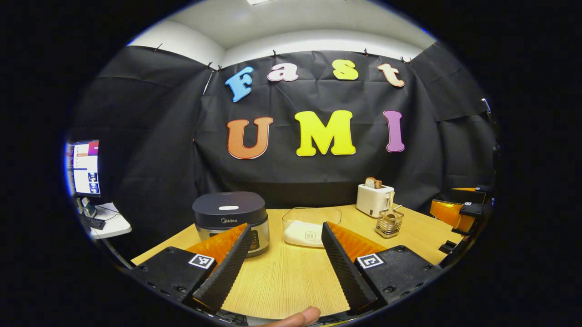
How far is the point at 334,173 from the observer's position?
30.55 inches

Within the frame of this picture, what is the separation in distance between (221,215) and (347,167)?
68.2 cm

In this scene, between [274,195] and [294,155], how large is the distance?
11.33 inches

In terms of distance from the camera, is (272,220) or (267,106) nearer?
(272,220)

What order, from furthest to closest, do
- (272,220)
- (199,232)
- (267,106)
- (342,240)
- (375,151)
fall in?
1. (267,106)
2. (375,151)
3. (272,220)
4. (199,232)
5. (342,240)

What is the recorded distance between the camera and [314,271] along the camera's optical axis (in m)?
0.25

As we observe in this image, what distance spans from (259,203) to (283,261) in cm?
19.9

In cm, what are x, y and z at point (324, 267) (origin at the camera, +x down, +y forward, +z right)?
(29.0, 26.5, 8.5)

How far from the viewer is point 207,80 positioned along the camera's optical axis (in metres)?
0.89

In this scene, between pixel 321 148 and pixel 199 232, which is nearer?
pixel 199 232

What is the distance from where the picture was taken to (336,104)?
29.56 inches

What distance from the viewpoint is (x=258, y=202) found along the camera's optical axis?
1.219 ft

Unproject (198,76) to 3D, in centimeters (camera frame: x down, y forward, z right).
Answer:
(-84.9, 79.4, -77.6)

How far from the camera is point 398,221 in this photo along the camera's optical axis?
13.39 inches

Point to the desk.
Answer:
(282, 277)

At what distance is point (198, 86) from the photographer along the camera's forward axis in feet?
2.70

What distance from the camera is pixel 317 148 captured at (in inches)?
30.93

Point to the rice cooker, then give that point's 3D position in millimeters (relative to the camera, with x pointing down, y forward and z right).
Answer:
(230, 220), at (138, 276, -131)

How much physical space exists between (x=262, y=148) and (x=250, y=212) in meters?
0.58
